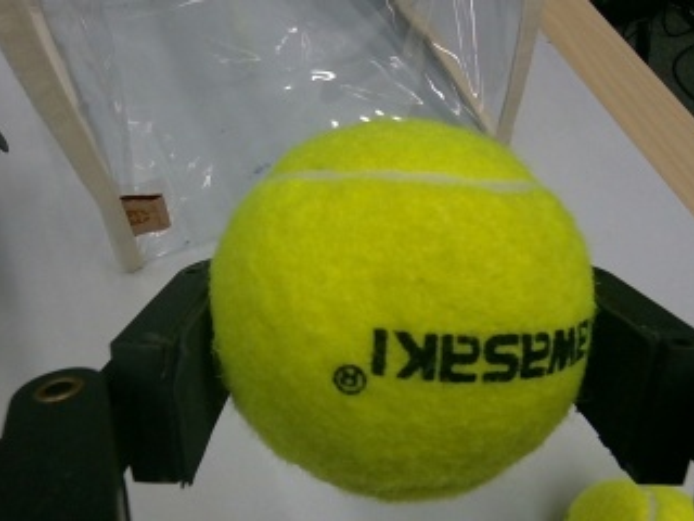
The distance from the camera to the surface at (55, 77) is 14.4 cm.
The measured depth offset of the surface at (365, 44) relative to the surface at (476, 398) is 28.1 cm.
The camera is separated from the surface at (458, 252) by 6.1 cm.
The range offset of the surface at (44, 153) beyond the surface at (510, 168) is 20.2 cm.
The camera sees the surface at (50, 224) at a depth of 25.6 cm.
